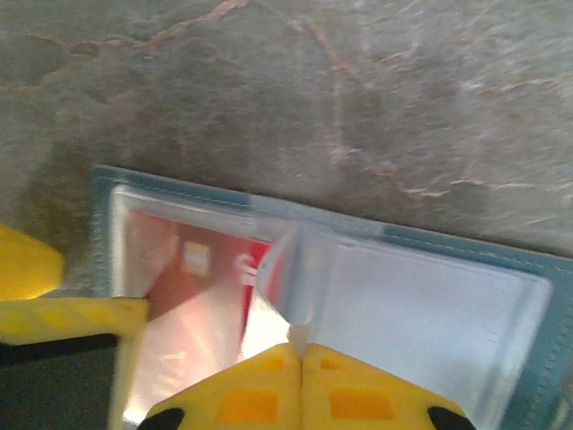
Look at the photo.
Find the depth of the surface at [4, 321]. Measure in centimetres. Round it.
~9 cm.

So is the surface at [363, 157] further from the camera than 5 cm, would you say?
Yes.

Check whether the surface at [177, 129] lies at a greater depth than the surface at [416, 83].
Yes.

Depth estimate for the surface at [42, 4], please. Measure in centimetres. Round it.
~13 cm.

